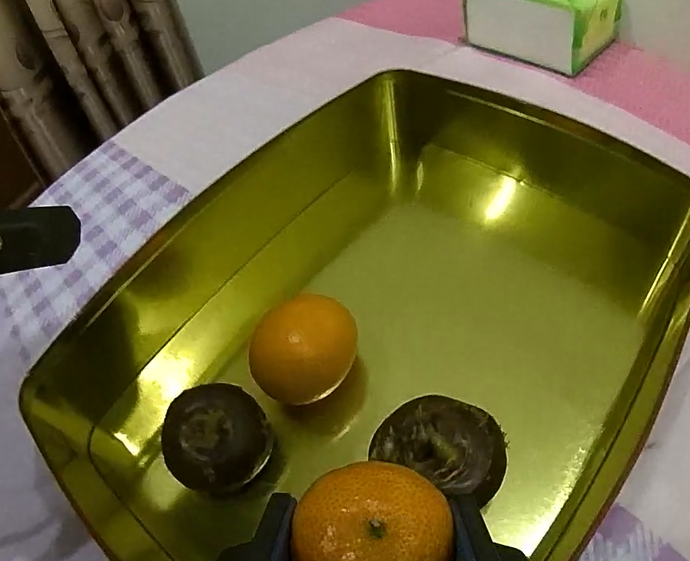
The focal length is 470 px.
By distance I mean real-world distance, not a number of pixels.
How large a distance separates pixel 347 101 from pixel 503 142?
77mm

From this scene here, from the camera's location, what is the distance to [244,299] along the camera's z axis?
206mm

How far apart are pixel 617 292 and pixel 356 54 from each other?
0.935 feet

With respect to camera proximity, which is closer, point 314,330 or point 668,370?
point 668,370

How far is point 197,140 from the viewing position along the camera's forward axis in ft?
1.019

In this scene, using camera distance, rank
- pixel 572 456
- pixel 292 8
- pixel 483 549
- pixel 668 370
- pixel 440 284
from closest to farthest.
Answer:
pixel 483 549 → pixel 668 370 → pixel 572 456 → pixel 440 284 → pixel 292 8

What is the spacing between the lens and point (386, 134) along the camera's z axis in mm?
254

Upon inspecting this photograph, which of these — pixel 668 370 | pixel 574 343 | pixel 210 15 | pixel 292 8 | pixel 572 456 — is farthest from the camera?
pixel 210 15

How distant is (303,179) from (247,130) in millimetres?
106

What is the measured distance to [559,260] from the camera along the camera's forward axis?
19.3 centimetres

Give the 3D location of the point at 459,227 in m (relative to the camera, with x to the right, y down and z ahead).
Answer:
(0.052, -0.025, 0.214)

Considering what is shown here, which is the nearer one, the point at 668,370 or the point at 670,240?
the point at 668,370

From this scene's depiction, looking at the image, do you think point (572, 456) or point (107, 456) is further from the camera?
point (107, 456)

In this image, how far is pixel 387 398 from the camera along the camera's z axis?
166 mm

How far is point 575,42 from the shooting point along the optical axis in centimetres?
28.6

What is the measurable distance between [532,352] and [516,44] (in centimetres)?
26.8

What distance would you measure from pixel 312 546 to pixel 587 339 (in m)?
0.134

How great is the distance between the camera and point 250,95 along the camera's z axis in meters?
0.341

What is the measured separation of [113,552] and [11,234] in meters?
0.089

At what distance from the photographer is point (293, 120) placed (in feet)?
0.991

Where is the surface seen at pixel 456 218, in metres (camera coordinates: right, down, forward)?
(0.051, -0.030, 0.218)

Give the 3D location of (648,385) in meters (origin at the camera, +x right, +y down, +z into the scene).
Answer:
(0.098, 0.029, 0.127)

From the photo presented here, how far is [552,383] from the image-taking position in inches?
6.24
